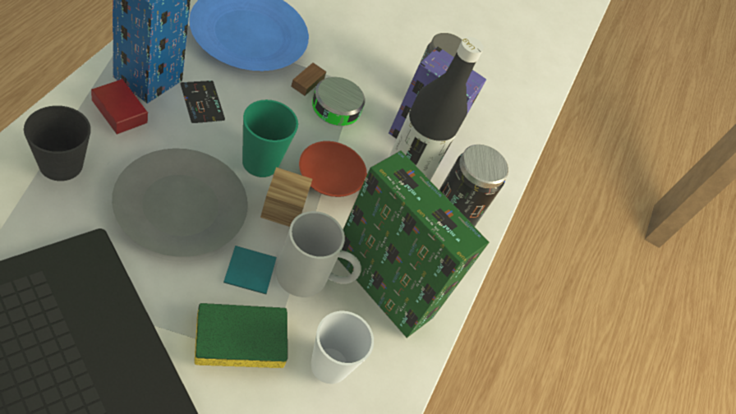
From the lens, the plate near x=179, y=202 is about 41.9 in away.
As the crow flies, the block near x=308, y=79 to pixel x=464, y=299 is 17.8 in.
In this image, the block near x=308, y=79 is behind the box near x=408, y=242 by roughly 12.5 in.
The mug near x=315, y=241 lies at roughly 41.2 in from the camera.
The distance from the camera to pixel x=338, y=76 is 51.3 in.
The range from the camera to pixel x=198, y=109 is 46.2 in.
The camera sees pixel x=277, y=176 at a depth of 42.2 in.
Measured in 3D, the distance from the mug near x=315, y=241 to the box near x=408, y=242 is 6.6 in.
